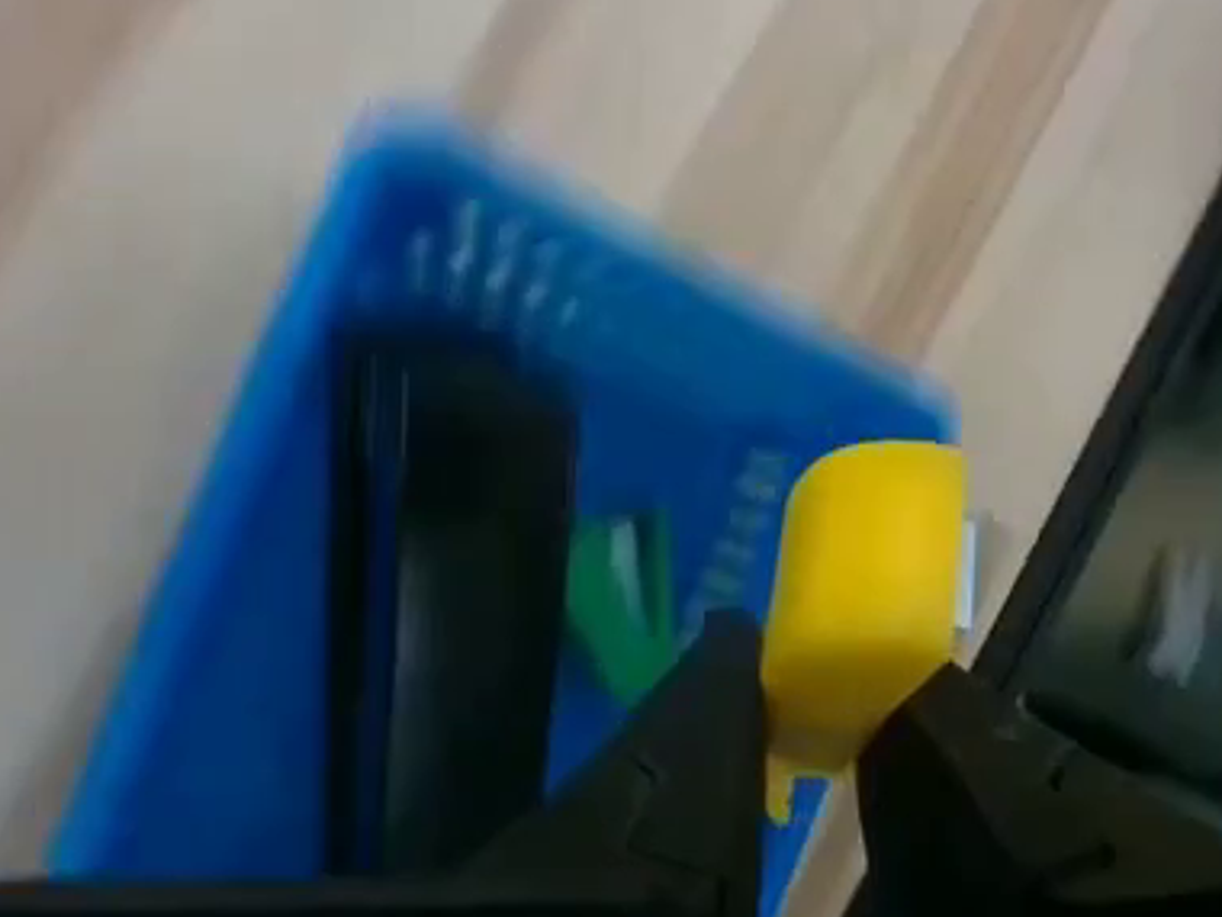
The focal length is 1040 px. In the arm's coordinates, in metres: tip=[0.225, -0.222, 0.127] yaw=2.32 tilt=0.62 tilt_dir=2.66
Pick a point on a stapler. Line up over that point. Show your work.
Stapler: at (442, 648)
Going straight down, the gripper lands at: (526, 539)
Gap right in the image ≈ -0.014 m
Gap up in the image ≈ -0.017 m
Image right, in the arm's axes = (cos(yaw), sin(yaw)) = (cos(2.32), sin(2.32)) = (-0.681, 0.732)
Image up, in the arm's axes = (-sin(yaw), cos(yaw)) = (-0.732, -0.681)
Move = gap right × image right + gap up × image up = -0.014 × (-0.681, 0.732) + (-0.017) × (-0.732, -0.681) = (0.022, 0.001) m
Goal = tip + move = (0.225, -0.222) + (0.022, 0.001) = (0.247, -0.221) m
Length of the move = √(0.022² + 0.001²) = 0.022 m
Lined up before the move (within 0.02 m)? 0.022 ≥ 0.02, so no
